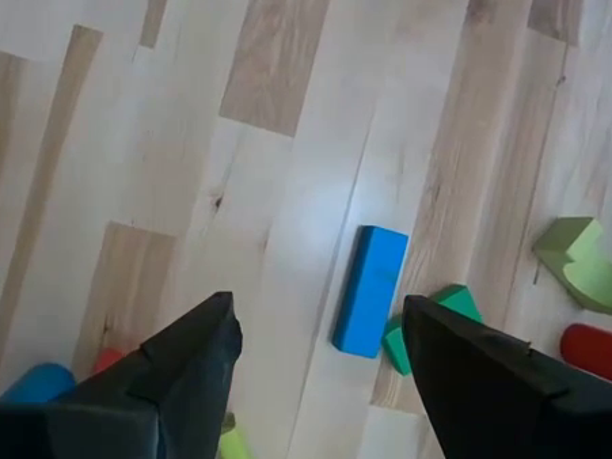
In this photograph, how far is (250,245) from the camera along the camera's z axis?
0.834 feet

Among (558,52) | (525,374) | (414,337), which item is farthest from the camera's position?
(558,52)

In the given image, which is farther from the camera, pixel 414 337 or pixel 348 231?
pixel 348 231

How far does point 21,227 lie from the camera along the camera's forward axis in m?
0.226

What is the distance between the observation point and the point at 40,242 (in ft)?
0.748

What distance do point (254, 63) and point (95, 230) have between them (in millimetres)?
131

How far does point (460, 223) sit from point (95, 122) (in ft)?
0.743

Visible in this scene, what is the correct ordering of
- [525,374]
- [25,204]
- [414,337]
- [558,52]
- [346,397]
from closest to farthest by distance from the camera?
[525,374]
[414,337]
[25,204]
[346,397]
[558,52]

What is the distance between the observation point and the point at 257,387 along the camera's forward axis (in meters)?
0.255

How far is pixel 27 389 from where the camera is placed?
205 millimetres

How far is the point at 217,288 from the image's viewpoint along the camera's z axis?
25.0 centimetres

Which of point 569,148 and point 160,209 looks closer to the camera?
point 160,209

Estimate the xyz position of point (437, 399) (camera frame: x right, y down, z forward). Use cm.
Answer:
(2.7, 3.5, 9.0)

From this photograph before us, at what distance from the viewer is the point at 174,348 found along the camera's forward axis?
0.072 m

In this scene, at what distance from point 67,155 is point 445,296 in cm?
23.2

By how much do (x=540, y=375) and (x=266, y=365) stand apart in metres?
0.207

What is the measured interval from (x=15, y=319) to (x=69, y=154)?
9.4 cm

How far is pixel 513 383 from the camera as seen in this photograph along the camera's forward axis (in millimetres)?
66

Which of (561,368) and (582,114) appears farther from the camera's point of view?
(582,114)

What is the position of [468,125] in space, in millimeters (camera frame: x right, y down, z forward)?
(104, -66, 286)

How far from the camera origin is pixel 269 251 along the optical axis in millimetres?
257

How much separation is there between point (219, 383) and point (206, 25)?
8.75 inches

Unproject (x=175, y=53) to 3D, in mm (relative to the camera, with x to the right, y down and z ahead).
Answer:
(-74, -99, 244)
